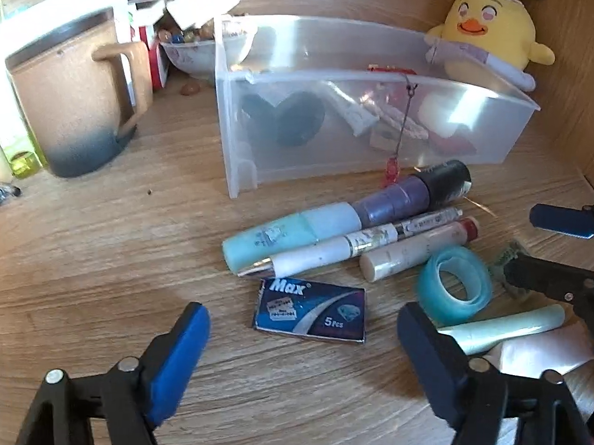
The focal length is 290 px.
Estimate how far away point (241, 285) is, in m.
0.134
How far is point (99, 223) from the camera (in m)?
0.147
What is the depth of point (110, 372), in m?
0.062
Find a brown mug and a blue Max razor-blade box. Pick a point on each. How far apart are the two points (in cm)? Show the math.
Brown mug: pixel (87, 117), depth ≈ 13.8 cm
Blue Max razor-blade box: pixel (294, 307), depth ≈ 12.1 cm
Gap across the image ≈ 17.6 cm
Depth gap = 13.8 − 12.1 = 1.7 cm
Distance = √(gap across the image² + depth gap²) = √(17.6² + 1.7²) = 17.7 cm
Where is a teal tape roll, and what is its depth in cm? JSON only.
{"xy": [457, 260], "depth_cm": 13.6}
